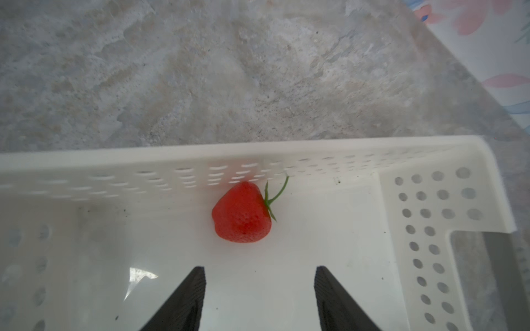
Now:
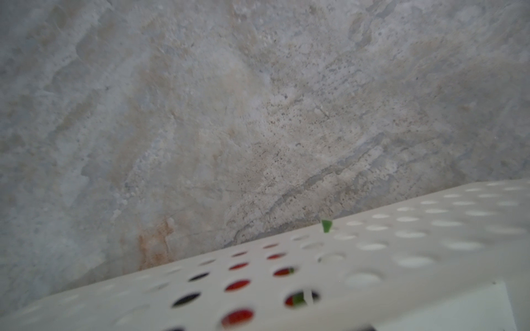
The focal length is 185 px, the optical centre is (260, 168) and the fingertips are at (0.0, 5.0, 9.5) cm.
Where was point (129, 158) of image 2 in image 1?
[155, 115]
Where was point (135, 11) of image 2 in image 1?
[171, 19]
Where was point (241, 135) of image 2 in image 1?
[237, 115]
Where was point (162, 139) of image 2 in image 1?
[181, 107]
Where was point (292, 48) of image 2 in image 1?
[274, 67]
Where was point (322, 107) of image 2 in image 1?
[290, 108]
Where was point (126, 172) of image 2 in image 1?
[152, 125]
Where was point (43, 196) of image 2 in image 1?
[83, 130]
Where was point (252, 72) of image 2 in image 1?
[248, 76]
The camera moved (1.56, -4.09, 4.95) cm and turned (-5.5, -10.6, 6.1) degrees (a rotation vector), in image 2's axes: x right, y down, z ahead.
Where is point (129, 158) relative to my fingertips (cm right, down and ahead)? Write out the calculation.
Same point in image 1: (155, 115)
Lens distortion: small
Corrected for the turn = (155, 115) rotated by (5.5, 10.6, -6.1) degrees = (189, 110)
Shift in x = 189 − 129 = 60 px
Pixels from centre = 189 − 260 = -71 px
Depth = (focal length × move right − pixels from centre × move ahead) / shift = (185 × 1.56 − (-71) × 4.95) / 60 = (288.6 − (-351.45)) / 60 = 640.05 / 60 = 10.7 cm
Right of the camera = (x − centre x) × depth / focal length = (129 − 260) × 10.7 / 185 = -7.6 cm
Down from the camera = (y − centre y) × depth / focal length = (158 − 168) × 10.7 / 185 = -0.6 cm
Offset = (right, down, depth) − fingertips = (-7.6, -0.6, 10.7) − (0.0, 5.0, 9.5) = (-7.6, -5.6, 1.2) cm
Between the fingers? no
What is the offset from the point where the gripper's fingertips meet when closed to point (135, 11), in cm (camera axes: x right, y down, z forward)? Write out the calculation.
Same point in image 1: (171, 19)
Lens distortion: small
Corrected for the turn = (171, 19) rotated by (5.5, 10.6, -6.1) degrees = (189, 10)
Shift in x = 189 − 135 = 54 px
Pixels from centre = 189 − 260 = -71 px
Depth = (focal length × move right − pixels from centre × move ahead) / shift = (185 × 1.56 − (-71) × 4.95) / 54 = (288.6 − (-351.45)) / 54 = 640.05 / 54 = 11.9 cm
Right of the camera ≈ -8.0 cm
Down from the camera ≈ -9.5 cm
Offset = (right, down, depth) − fingertips = (-8.0, -9.5, 11.9) − (0.0, 5.0, 9.5) = (-8.0, -14.5, 2.4) cm
Between the fingers? no
